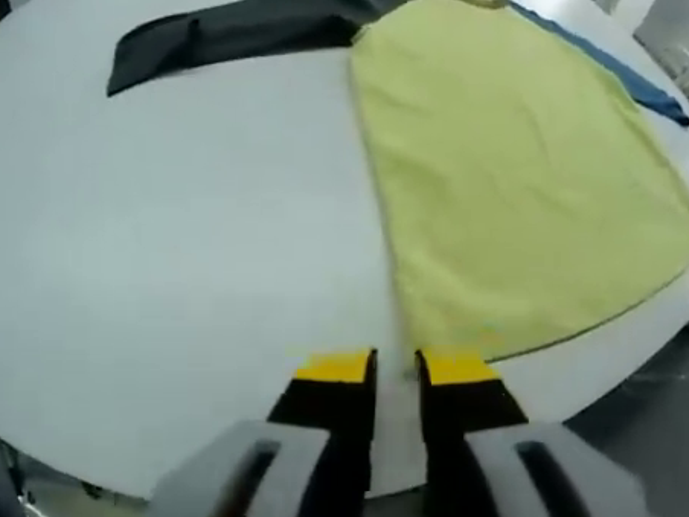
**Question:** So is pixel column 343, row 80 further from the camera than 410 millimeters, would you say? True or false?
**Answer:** False

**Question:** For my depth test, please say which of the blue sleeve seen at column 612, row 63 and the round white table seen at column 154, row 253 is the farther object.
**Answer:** blue sleeve

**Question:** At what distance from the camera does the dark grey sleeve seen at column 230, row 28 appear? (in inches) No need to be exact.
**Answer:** 9

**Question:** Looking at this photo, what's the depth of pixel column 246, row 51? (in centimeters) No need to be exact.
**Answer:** 22

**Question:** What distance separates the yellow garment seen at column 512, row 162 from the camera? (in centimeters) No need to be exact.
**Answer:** 19

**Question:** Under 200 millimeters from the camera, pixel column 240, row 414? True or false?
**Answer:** True

